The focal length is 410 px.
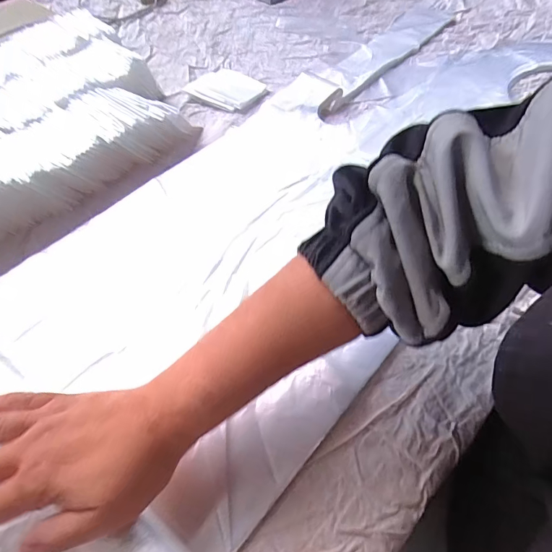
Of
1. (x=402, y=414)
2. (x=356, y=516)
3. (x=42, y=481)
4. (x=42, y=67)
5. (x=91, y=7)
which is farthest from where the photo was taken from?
(x=91, y=7)

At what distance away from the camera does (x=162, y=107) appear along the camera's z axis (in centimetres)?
45.9

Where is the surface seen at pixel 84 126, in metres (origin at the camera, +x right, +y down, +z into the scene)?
(-0.205, -0.159, 0.432)

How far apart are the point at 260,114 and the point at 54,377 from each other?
377mm

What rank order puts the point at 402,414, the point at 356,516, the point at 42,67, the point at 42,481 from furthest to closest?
the point at 42,67 → the point at 402,414 → the point at 356,516 → the point at 42,481

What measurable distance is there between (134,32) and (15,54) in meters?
0.214

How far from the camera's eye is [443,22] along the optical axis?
64.0 centimetres

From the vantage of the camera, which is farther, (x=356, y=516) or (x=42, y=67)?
(x=42, y=67)

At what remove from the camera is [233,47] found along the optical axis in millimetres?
632

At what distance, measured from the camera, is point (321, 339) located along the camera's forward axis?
0.788ft

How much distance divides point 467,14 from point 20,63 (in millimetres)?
681

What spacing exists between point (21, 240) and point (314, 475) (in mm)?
370

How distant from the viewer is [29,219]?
0.413m

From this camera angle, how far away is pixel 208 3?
28.59 inches

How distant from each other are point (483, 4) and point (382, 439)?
76.4 cm

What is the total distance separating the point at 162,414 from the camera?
231 millimetres

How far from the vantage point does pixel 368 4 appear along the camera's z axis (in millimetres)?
708

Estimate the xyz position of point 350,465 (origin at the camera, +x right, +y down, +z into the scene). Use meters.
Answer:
(0.052, 0.134, 0.286)

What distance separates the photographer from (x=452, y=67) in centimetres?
56.1

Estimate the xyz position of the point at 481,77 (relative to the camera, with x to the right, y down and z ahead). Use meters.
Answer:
(0.274, -0.264, 0.540)

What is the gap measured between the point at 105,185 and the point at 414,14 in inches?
22.82

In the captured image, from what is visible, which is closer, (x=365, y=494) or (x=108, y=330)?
(x=365, y=494)

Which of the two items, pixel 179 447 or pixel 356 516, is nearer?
pixel 179 447
